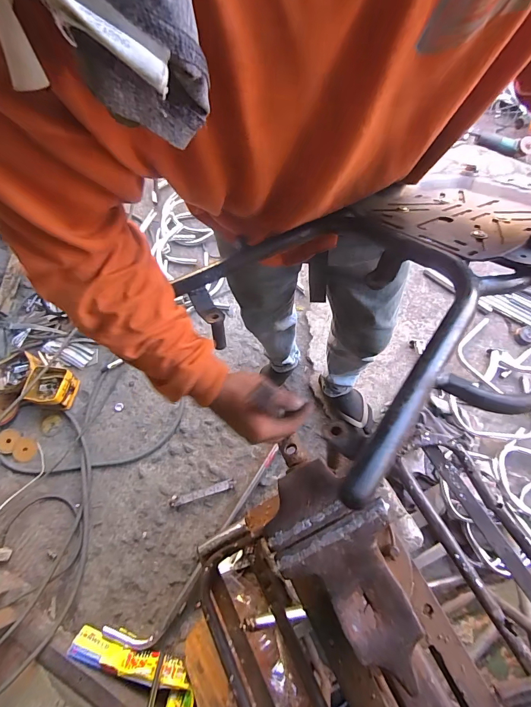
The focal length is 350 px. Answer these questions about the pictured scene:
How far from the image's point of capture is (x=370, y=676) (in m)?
0.479

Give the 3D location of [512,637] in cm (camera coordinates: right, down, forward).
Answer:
(33.1, 38.2, 46.8)

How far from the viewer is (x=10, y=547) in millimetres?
957

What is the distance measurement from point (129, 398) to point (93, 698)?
29.02 inches

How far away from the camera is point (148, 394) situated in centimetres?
116.4

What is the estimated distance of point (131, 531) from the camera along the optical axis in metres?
1.003

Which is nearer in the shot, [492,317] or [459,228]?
[459,228]

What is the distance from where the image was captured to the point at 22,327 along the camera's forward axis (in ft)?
4.073

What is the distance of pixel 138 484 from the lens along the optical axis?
105.1 cm

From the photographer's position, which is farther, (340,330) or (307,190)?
(340,330)

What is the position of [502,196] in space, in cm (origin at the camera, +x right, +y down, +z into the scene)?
(31.9, -21.1, 46.8)

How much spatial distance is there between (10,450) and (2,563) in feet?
1.014

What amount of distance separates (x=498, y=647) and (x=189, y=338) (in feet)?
2.736

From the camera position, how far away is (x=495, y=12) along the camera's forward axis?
0.633ft

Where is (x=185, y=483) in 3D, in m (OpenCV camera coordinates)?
(-0.244, 0.397, 1.066)

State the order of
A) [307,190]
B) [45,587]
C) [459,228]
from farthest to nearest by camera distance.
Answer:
[45,587], [459,228], [307,190]

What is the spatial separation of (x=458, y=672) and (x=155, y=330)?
59.1cm

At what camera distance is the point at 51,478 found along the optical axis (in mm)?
1033

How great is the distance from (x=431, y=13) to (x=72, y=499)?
4.057 ft

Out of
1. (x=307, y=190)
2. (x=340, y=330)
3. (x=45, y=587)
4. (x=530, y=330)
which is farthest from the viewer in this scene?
(x=530, y=330)

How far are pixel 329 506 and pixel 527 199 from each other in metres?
0.462

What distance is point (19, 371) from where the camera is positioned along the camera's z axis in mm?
1140
